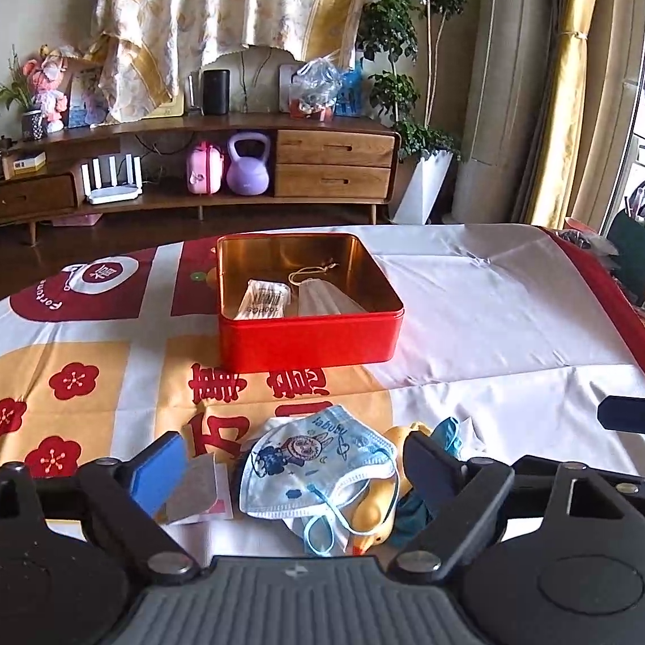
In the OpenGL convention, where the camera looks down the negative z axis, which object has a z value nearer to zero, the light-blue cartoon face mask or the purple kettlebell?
The light-blue cartoon face mask
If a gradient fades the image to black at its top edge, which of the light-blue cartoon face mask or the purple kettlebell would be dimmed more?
The purple kettlebell
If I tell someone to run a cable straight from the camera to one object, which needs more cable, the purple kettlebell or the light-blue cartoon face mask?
The purple kettlebell
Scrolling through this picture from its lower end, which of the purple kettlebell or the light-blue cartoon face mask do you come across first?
The light-blue cartoon face mask
